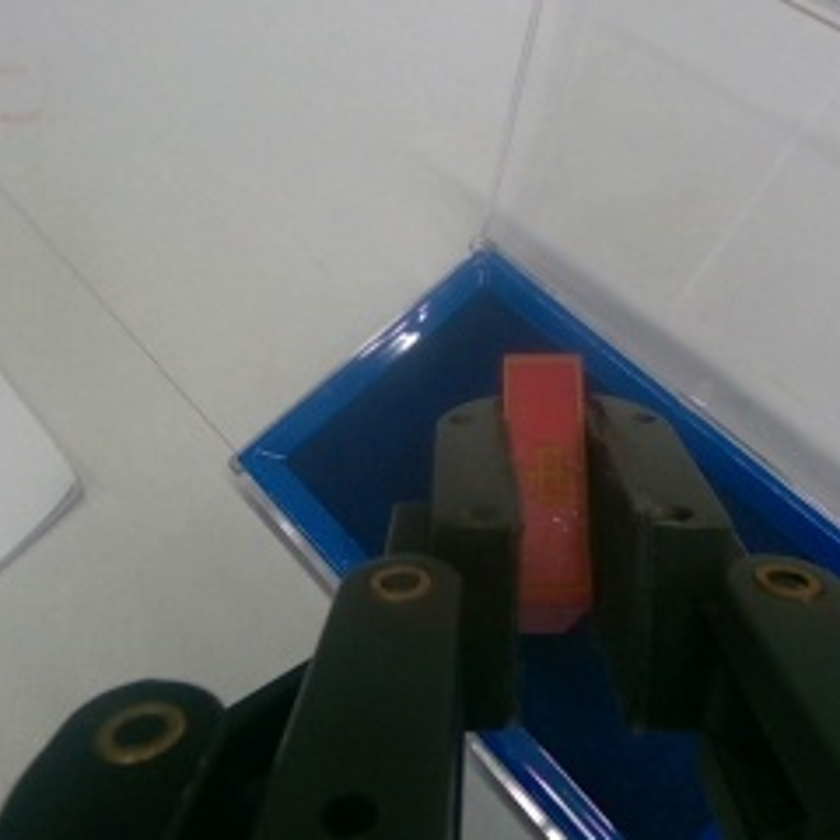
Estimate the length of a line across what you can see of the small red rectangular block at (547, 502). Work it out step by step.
True size ≈ 3.8 cm
Edge pixels: (542, 354), (553, 630)
Size in the image = √((553 - 542)² + (630 - 354)²) = 276 px
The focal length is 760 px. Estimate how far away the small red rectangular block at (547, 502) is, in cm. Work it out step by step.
Distance from the camera = focal length · true size / size in the image = 760 · 3.8 / 276 = 10.5 cm
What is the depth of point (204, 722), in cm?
5.8
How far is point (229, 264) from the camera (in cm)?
22.5
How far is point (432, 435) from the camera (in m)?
0.18
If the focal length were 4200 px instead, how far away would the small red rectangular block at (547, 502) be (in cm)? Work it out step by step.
Distance from the camera = focal length · true size / size in the image = 4200 · 3.8 / 276 = 57.8 cm
